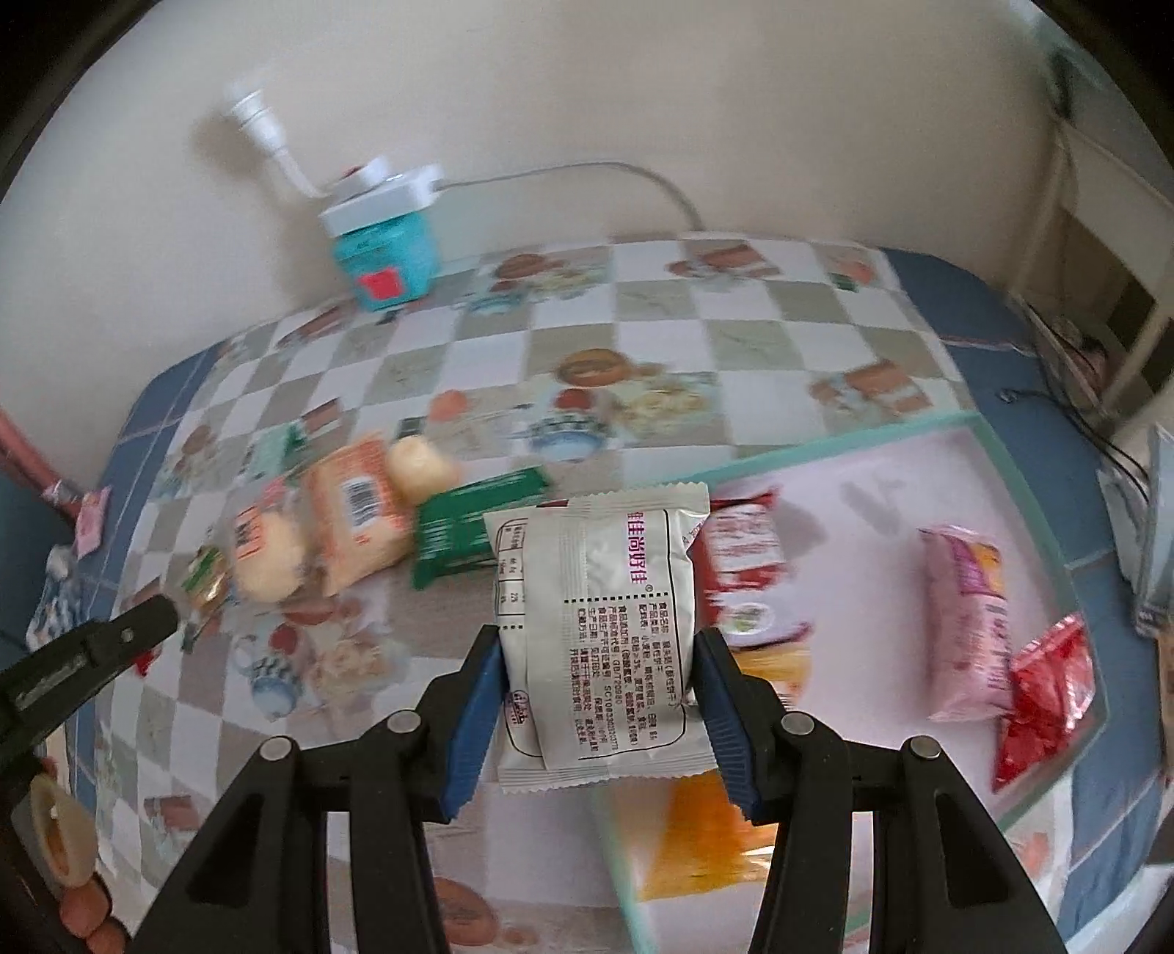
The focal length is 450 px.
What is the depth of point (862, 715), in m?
0.174
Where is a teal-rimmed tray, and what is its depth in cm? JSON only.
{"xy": [844, 441], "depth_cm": 22.0}
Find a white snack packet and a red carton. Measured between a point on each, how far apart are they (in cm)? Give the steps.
White snack packet: at (599, 632), depth: about 10.9 cm
Red carton: at (745, 551), depth: about 19.6 cm
Offset in the image plane: about 6.8 cm
Depth offset = 19.6 - 10.9 = 8.7 cm
Distance = sqrt(offset in the image plane^2 + depth offset^2) = sqrt(6.8^2 + 8.7^2) = 11.0 cm
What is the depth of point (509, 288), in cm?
36.7
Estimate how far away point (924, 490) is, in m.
0.226
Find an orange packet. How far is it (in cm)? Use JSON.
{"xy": [698, 845], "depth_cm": 12.8}
